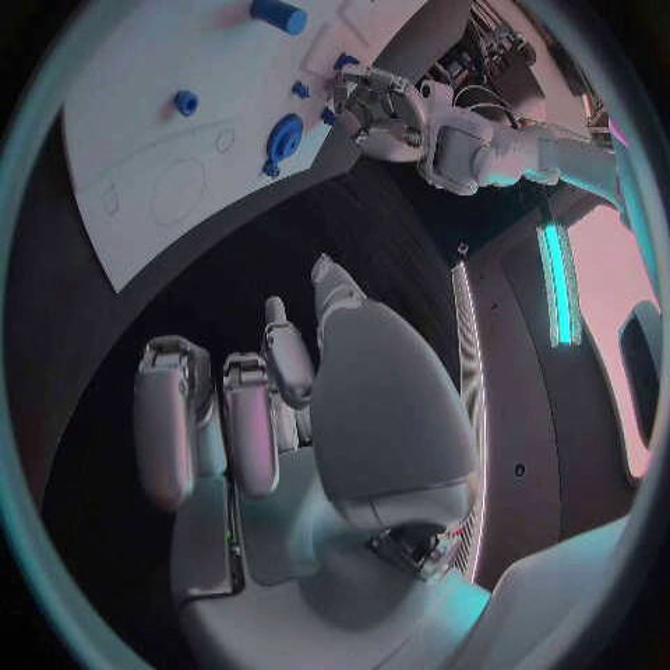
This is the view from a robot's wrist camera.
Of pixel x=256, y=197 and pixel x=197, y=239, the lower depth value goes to pixel x=197, y=239.
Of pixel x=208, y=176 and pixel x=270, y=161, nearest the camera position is pixel x=208, y=176.
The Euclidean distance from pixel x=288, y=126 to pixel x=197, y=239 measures 17.6 centimetres.
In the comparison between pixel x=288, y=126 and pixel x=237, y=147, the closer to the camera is pixel x=237, y=147.
